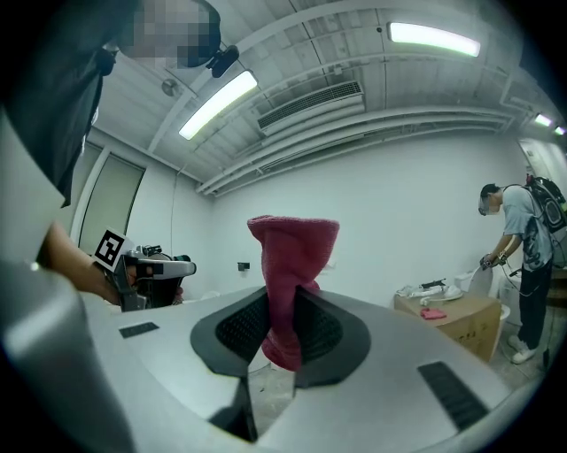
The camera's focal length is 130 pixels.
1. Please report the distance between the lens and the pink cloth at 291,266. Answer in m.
approximately 0.09 metres
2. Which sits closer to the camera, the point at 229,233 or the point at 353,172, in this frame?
the point at 353,172
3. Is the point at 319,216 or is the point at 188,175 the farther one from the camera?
the point at 188,175
